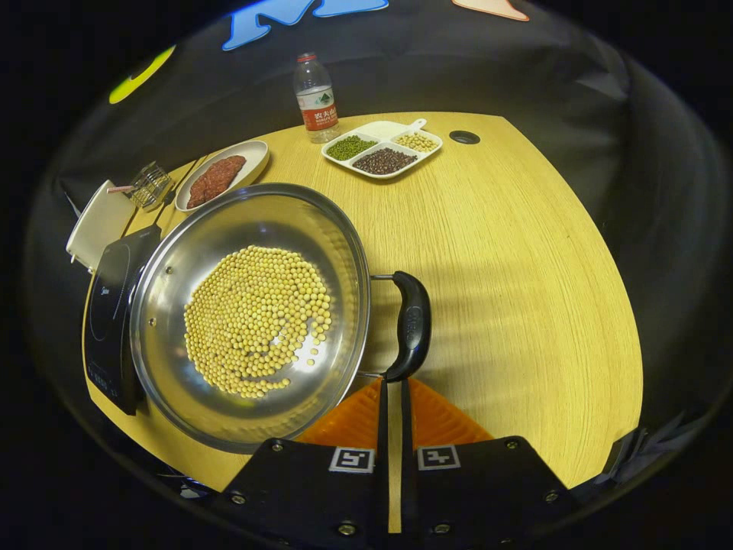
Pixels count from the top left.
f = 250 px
The 3D distance between the wooden table seen at x=526, y=290 and the divided dish seen at x=382, y=148 comes to 30 centimeters.
The 3D distance between the steel pot seen at x=249, y=315 and the point at x=312, y=382 comes to 10 centimeters.
The 3D distance between the point at x=369, y=199 and the point at x=392, y=361 comes to 22 centimeters.
The 3D distance between the point at x=379, y=385 and the point at x=263, y=358 comes to 13 centimeters.
